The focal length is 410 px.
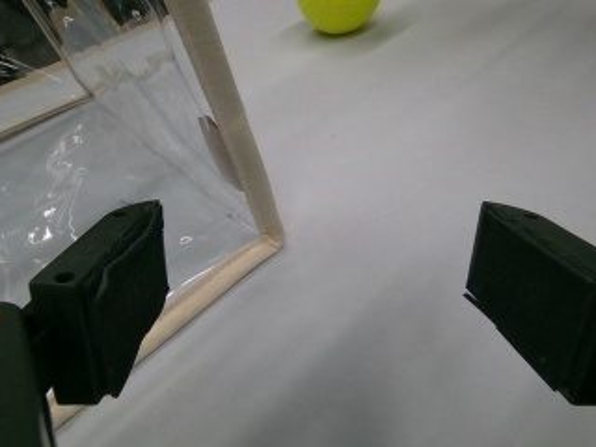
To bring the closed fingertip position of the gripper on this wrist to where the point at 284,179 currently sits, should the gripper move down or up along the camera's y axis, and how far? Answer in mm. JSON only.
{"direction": "up", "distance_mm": 25}

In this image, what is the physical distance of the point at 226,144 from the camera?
0.493 ft

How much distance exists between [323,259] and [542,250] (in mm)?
104

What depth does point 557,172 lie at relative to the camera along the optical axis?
0.189 meters

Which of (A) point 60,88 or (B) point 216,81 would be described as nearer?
(B) point 216,81

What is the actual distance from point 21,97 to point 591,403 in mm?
430

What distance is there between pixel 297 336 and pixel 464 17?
30.6 centimetres

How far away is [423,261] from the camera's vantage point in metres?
0.165

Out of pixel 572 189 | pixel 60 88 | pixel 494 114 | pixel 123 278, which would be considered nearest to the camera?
pixel 123 278

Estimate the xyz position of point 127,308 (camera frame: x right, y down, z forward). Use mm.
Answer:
(-34, 17, 80)

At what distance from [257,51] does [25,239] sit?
230mm

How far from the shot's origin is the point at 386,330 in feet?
0.478

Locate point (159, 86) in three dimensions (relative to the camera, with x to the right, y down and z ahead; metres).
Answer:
(-0.111, -0.110, 0.322)

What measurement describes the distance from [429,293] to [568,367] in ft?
0.272

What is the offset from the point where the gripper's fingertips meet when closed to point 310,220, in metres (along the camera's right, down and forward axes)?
(-0.002, -0.003, 0.079)

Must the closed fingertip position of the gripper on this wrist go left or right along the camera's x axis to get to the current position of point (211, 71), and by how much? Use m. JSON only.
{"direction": "left", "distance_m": 0.036}

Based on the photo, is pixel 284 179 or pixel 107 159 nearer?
pixel 284 179

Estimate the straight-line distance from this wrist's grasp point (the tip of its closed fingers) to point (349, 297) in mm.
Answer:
55

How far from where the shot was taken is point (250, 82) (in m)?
0.300

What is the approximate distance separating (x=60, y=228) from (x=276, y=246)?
124 millimetres

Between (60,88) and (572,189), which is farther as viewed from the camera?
(60,88)

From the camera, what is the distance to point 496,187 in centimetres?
18.9

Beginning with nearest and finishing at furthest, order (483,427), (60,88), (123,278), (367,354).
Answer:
(123,278) → (483,427) → (367,354) → (60,88)

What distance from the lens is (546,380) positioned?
3.02 inches

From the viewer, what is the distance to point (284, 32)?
0.362 meters

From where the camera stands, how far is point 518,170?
194 millimetres

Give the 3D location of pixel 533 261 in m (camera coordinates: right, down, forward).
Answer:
(0.045, 0.007, 0.077)
